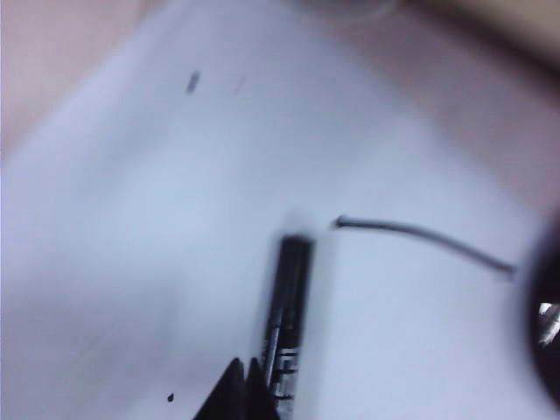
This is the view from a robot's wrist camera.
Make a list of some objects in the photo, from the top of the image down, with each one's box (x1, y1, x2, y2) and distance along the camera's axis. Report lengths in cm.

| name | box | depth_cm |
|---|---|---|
| white paper sheet | [2, 0, 553, 420] | 19.1 |
| black marker pen | [262, 235, 313, 420] | 17.0 |

